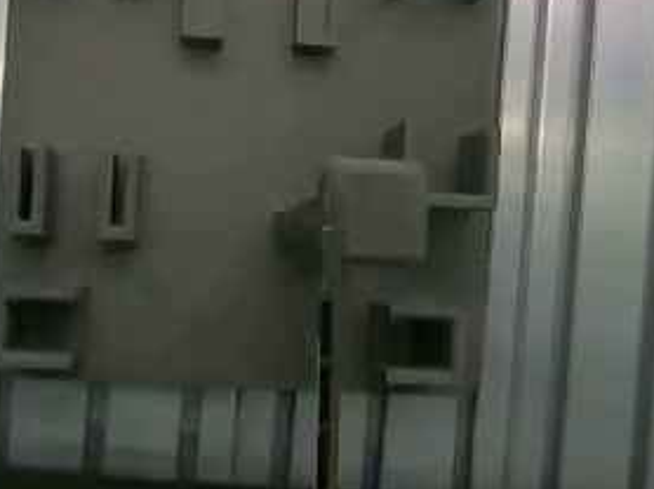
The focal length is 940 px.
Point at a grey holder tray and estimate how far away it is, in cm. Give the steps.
Pixel: (227, 36)
Edges: (5, 117), (496, 148)
Size in pixels = sqrt((496 - 5)**2 + (148 - 117)**2) = 492 px
Actual size ~ 19.8 cm
Depth = focal length * actual size / size in pixels = 940 * 19.8 / 492 = 37.8 cm
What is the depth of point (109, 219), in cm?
36.6
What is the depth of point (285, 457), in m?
0.398
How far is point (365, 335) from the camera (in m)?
0.391
